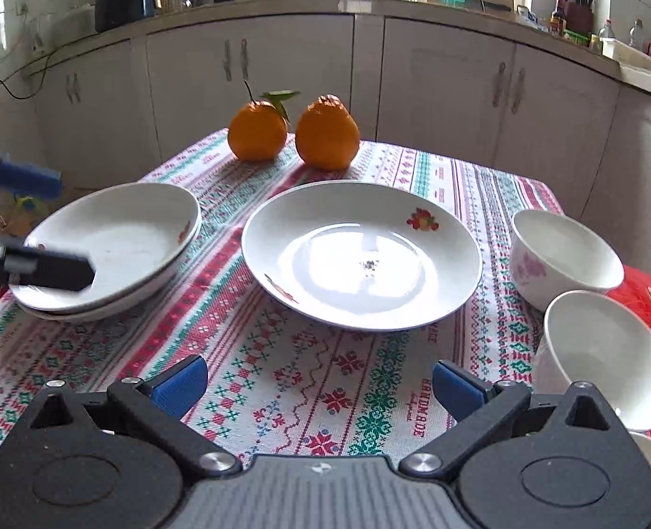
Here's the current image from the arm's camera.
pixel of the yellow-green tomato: Yellow-green tomato not visible.
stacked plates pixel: (112, 249)
